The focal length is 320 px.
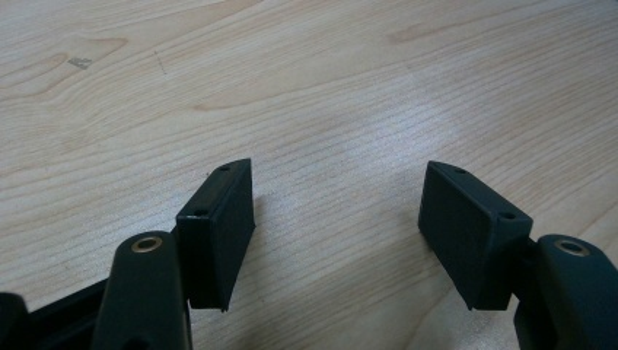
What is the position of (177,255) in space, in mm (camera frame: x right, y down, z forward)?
(-26, 16, 62)

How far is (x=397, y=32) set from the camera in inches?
5.70

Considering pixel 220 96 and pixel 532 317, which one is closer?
pixel 532 317

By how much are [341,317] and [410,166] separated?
0.058m

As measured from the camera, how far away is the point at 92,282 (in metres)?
0.099

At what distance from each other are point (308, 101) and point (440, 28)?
0.246 ft

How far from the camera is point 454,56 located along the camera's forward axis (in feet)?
0.457

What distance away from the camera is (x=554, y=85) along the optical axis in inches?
5.24

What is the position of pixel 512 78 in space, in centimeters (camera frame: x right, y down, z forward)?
(8.8, -4.2, 13.4)

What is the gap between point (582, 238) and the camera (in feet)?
0.346

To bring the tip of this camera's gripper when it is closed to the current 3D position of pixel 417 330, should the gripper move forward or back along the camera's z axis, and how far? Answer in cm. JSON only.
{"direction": "back", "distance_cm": 1.9}

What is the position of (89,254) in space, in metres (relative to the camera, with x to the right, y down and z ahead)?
(-0.071, 0.026, 0.102)

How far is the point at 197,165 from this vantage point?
4.57 inches

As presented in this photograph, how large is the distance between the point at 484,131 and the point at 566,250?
2.86 inches

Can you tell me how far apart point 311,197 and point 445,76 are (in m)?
0.080

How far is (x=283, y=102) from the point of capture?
0.128 m

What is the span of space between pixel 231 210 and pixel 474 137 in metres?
0.098

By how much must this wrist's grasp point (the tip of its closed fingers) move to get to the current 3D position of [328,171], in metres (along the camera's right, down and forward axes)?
(-0.003, -0.008, 0.003)

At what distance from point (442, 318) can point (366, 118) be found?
74 mm

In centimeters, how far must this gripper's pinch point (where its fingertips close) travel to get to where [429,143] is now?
4.1

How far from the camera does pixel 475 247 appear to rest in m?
0.070

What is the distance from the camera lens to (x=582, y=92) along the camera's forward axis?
13.1 centimetres

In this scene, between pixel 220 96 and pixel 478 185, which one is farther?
pixel 220 96

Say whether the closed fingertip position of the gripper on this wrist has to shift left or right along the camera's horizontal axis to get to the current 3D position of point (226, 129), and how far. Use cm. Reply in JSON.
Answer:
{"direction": "left", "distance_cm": 4.2}

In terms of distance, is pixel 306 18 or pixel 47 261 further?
pixel 306 18

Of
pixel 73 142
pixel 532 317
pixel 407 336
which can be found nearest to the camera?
pixel 532 317

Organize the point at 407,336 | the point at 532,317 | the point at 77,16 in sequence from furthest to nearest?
the point at 77,16 → the point at 407,336 → the point at 532,317
